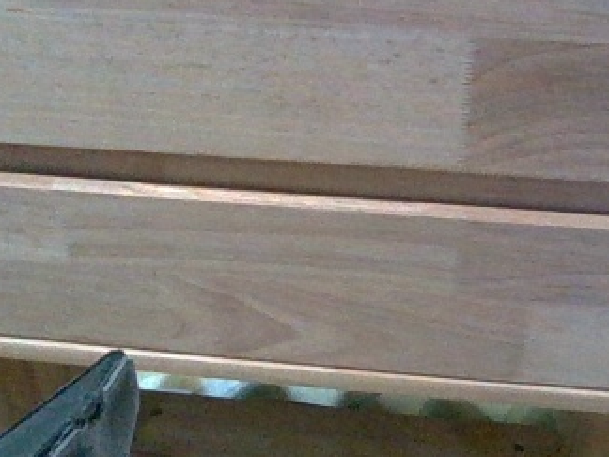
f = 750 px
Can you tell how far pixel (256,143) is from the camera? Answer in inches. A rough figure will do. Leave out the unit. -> 17
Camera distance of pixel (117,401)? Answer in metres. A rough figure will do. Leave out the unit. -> 0.10
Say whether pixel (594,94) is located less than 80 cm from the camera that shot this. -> yep
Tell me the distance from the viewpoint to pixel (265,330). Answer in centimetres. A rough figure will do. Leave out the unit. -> 51
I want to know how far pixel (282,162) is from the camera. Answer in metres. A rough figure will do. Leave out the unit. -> 0.45
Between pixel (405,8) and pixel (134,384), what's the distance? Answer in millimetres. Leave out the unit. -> 311
